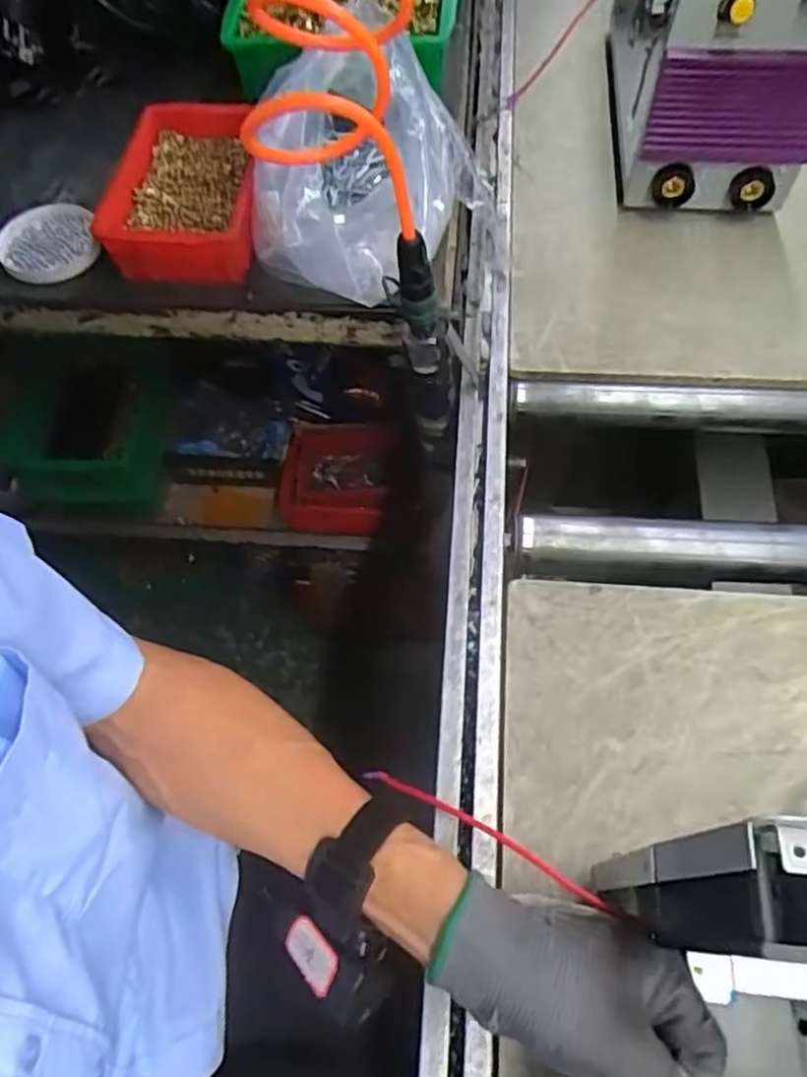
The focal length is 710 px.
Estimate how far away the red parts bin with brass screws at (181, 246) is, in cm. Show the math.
Endpoints: (171, 103), (171, 283)
Real span: about 17.5 cm
Span in the image = 283 - 103 = 180 px
Distance from the camera = focal length * real span / span in the image = 710 * 17.5 / 180 = 69.0 cm
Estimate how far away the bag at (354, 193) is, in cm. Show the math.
Endpoints: (388, 46), (386, 297)
Real span: about 23.1 cm
Span in the image = sqrt((388 - 386)^2 + (297 - 46)^2) = 251 px
Distance from the camera = focal length * real span / span in the image = 710 * 23.1 / 251 = 65.3 cm
